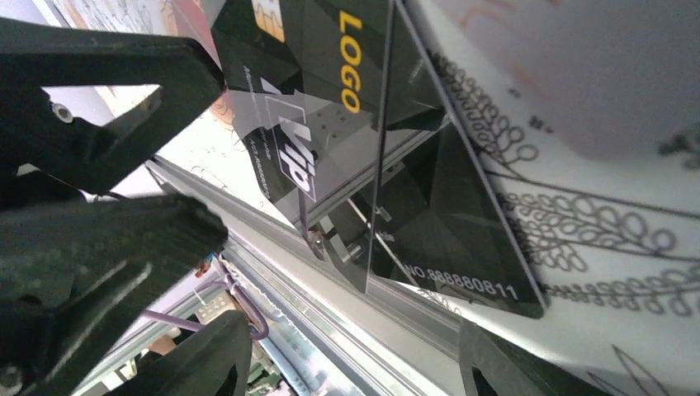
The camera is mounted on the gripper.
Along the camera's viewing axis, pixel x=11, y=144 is 9.8 cm out.
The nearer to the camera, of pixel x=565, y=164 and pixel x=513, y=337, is pixel x=565, y=164.
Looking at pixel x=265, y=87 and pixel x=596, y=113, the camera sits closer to pixel x=596, y=113.
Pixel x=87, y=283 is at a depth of 7.3 cm.
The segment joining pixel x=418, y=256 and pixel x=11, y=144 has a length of 11.5 cm.
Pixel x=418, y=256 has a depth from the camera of 6.9 cm.
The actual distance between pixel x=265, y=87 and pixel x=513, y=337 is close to 6.9 cm.
